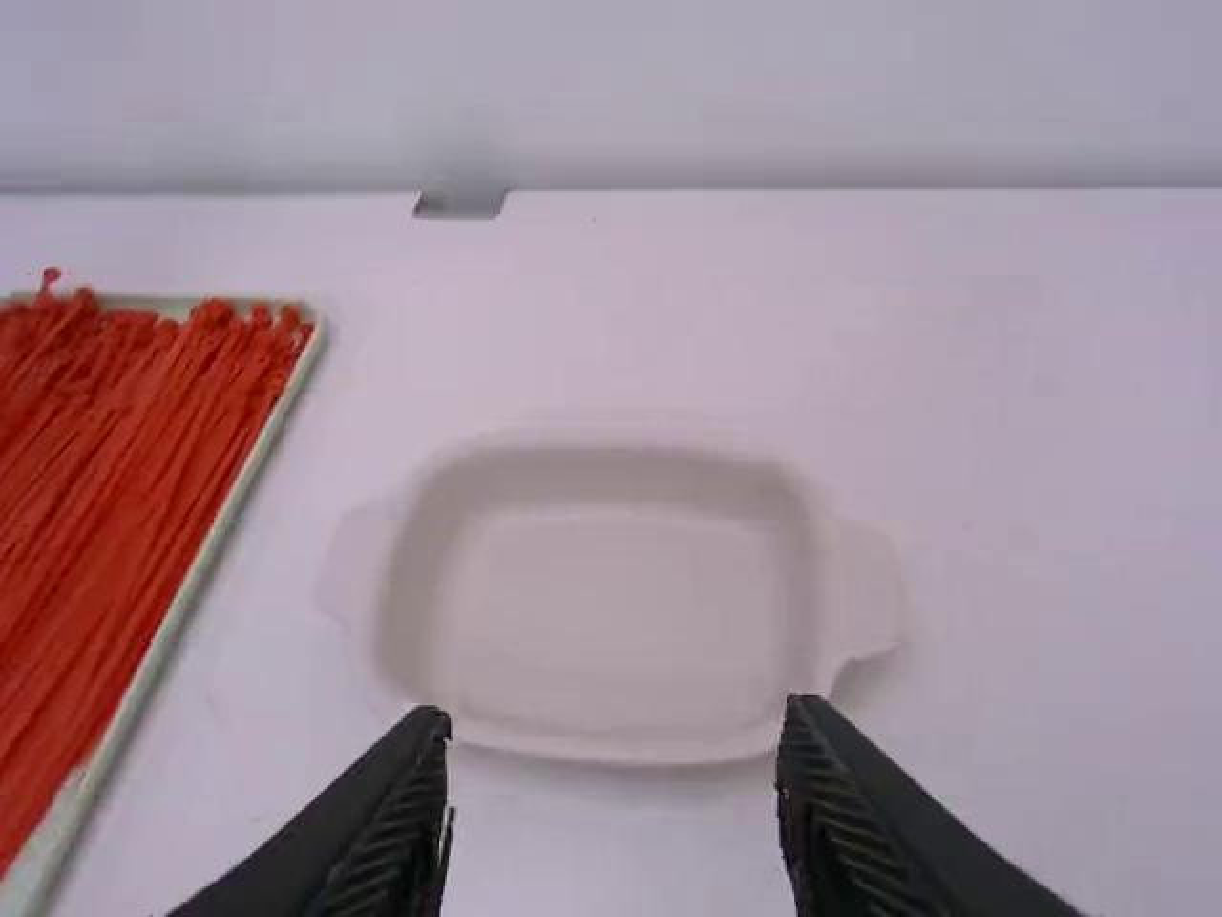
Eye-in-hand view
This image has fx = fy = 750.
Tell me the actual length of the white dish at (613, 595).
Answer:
About 0.22 m, I think.
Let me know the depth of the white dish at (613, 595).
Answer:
Somewhere near 0.34 m.
